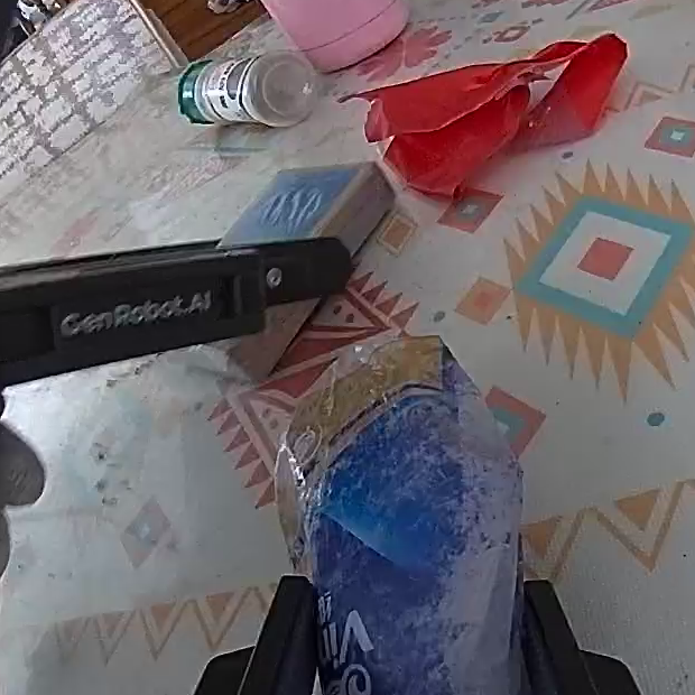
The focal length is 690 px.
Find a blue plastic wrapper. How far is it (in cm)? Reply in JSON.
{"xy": [398, 472], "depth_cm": 10.3}
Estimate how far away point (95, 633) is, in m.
0.187
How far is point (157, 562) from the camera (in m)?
0.191
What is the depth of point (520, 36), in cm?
28.1
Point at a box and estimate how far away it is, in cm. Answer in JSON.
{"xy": [342, 203], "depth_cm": 22.2}
